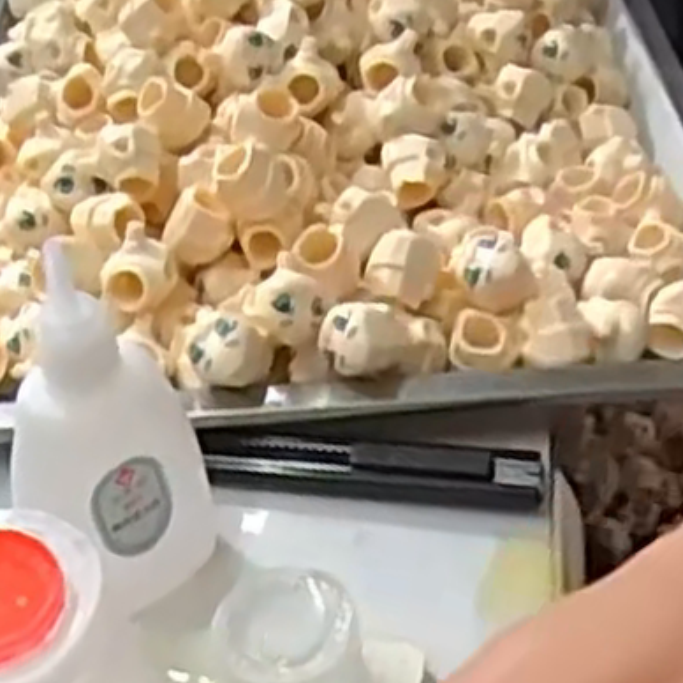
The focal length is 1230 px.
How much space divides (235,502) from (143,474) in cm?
4.5

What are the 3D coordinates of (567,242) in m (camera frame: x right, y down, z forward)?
(0.066, -0.029, 0.358)

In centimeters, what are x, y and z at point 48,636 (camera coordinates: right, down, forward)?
(-5.0, 5.0, 20.9)

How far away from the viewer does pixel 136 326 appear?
0.339 metres

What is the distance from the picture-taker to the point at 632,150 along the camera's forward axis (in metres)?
0.396

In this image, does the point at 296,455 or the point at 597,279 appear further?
the point at 597,279

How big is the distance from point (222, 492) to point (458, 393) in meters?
0.066

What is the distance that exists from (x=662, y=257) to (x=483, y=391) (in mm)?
77

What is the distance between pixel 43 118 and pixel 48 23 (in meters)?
0.043

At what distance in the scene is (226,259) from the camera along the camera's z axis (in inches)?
14.07

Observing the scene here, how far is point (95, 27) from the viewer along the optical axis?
41.3 cm

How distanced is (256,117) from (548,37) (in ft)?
0.387

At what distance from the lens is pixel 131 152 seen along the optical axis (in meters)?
0.352

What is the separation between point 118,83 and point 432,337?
12.9cm

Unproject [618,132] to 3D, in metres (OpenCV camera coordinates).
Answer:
(0.091, -0.069, 0.405)

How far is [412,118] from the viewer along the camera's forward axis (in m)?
0.380

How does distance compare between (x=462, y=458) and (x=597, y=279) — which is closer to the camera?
(x=462, y=458)

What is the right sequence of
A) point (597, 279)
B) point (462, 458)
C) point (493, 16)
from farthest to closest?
point (493, 16) > point (597, 279) > point (462, 458)

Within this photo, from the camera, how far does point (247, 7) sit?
1.345 ft

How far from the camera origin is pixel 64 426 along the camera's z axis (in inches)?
10.05

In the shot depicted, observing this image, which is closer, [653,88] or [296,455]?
[296,455]

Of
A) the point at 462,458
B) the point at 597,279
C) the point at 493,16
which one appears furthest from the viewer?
the point at 493,16

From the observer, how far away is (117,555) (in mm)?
277
